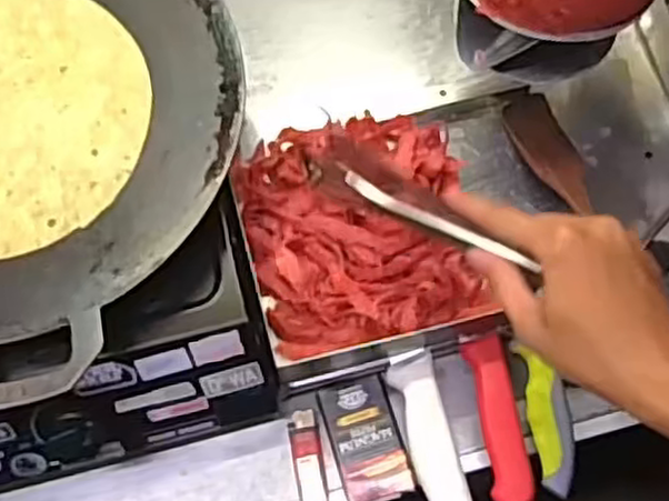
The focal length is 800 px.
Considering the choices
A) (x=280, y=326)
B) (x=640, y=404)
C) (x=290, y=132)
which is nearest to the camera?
(x=640, y=404)

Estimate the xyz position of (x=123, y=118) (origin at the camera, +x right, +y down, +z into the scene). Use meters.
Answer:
(-0.143, -0.090, 0.560)

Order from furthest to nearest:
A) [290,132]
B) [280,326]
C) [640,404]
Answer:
[290,132], [280,326], [640,404]

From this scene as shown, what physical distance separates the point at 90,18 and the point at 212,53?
0.319 ft

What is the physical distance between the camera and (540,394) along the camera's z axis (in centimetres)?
56.7

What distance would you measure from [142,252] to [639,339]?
309 millimetres

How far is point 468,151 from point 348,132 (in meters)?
0.101

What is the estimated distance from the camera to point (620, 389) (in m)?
0.394

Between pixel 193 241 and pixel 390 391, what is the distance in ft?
0.608

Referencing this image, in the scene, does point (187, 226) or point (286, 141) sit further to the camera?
point (286, 141)

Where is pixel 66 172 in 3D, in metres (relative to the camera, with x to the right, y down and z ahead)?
(-0.179, -0.051, 0.549)

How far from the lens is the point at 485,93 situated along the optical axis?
653mm

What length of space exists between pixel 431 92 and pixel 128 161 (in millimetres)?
254

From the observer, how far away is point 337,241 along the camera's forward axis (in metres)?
0.601

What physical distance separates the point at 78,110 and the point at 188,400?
215 mm

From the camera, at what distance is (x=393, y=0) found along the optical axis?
71.2 cm

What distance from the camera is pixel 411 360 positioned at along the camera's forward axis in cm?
58.8

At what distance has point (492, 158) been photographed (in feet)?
2.145

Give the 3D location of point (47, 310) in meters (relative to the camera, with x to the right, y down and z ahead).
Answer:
(-0.180, 0.038, 0.513)

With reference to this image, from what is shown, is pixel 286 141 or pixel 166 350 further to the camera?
pixel 286 141

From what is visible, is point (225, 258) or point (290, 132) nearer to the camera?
point (225, 258)

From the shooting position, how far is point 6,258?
20.87 inches

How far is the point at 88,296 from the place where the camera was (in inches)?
20.20
